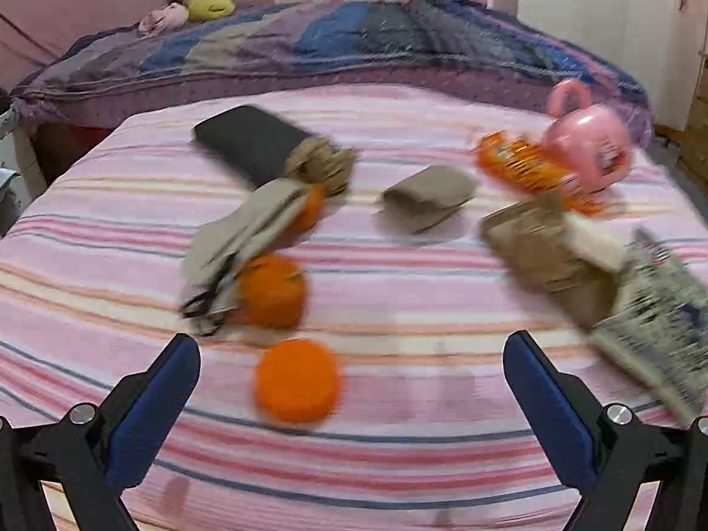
Looking at the mandarin, how wide is it? Roughly is fine. Tell me briefly. Probably around 4 cm.
Of the two, the pink toy bag and the black pouch, which is closest to the camera? Tell me briefly. Closer: the pink toy bag
Given the striped bed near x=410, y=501 and the mandarin, return the one closer to the camera. Tell me briefly. Looks like the striped bed.
For this photo, is the patterned packet or the orange wrapper closer to the camera? Tell me briefly. It's the patterned packet.
